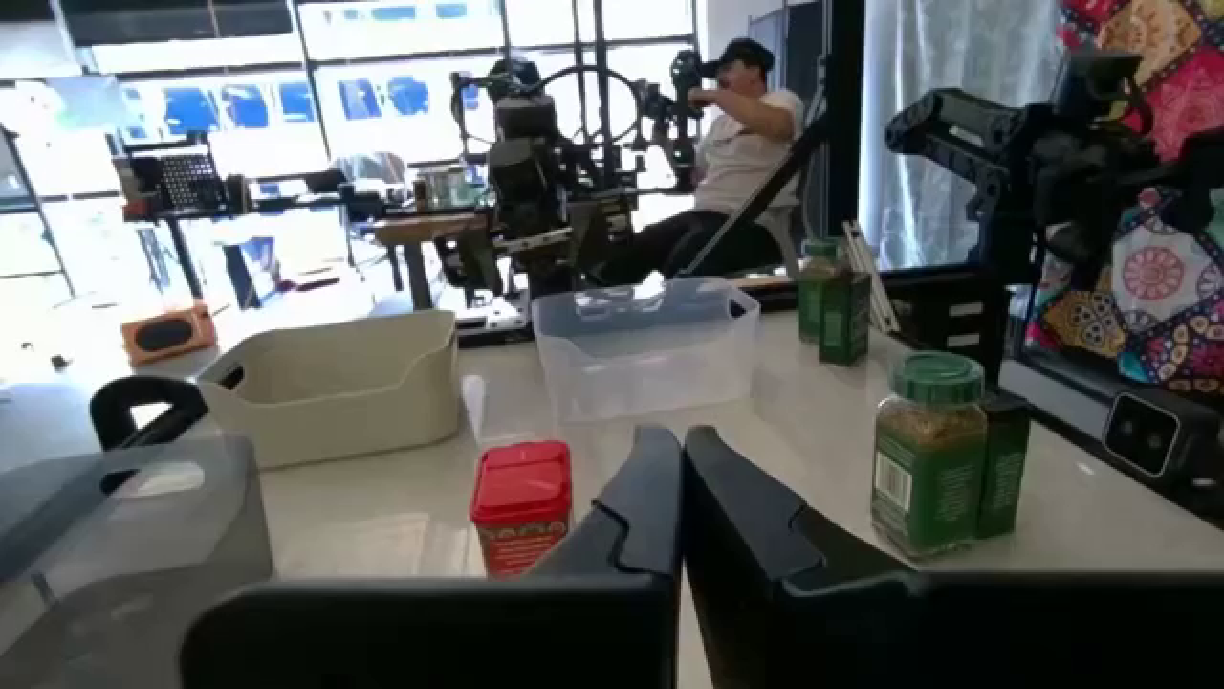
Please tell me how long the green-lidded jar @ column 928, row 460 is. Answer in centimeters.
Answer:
about 11.2 cm
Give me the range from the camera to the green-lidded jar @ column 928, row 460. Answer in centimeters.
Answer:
about 31.9 cm
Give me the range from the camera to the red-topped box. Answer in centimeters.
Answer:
about 31.3 cm
